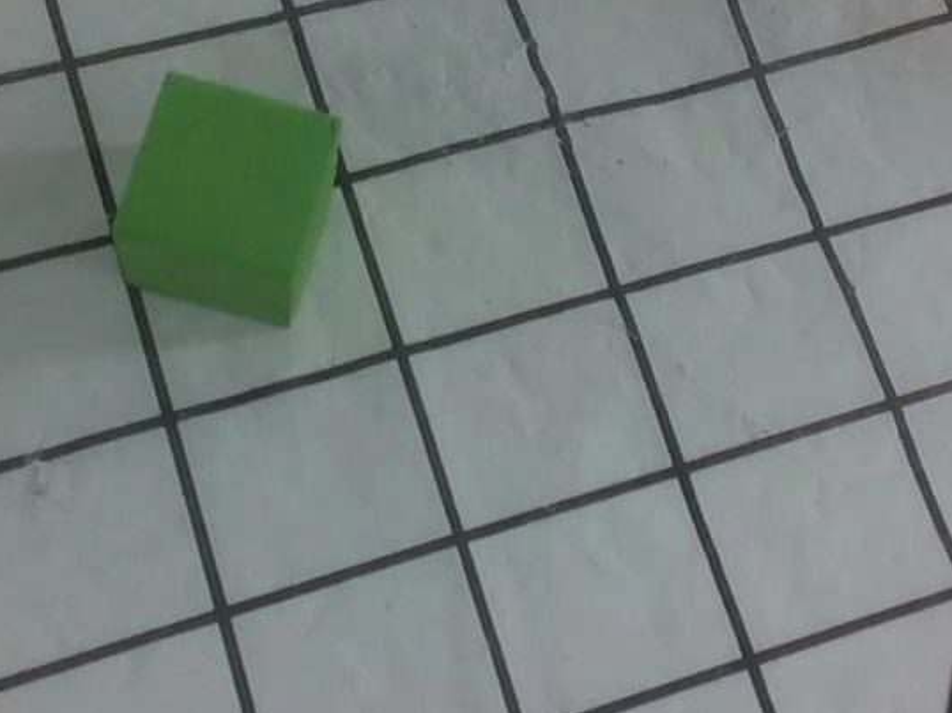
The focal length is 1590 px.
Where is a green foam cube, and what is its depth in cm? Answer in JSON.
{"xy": [229, 197], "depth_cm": 29.7}
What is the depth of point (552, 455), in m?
0.327
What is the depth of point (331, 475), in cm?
31.9
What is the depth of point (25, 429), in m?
0.314
